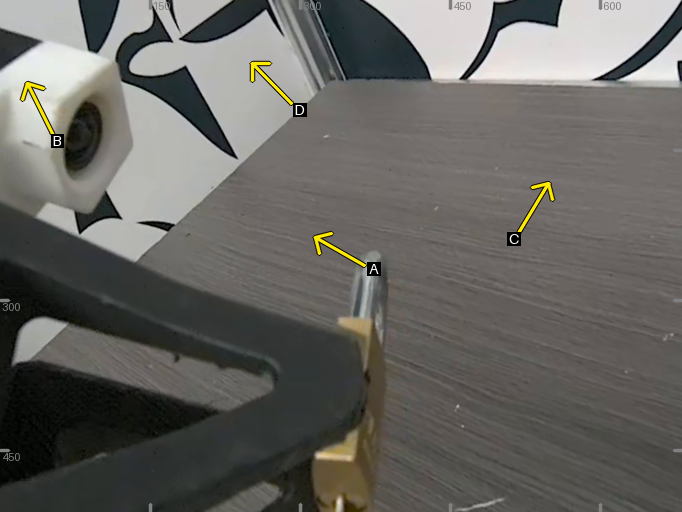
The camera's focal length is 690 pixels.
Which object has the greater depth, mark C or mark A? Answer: I'd go with mark A.
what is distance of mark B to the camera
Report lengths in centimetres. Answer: I'd estimate 16.8cm.
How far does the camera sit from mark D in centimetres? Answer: Its depth is about 78.5cm.
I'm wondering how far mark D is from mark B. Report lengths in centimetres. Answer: I'd say 64.0cm.
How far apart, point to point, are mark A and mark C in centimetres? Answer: Around 18.7cm, point to point.
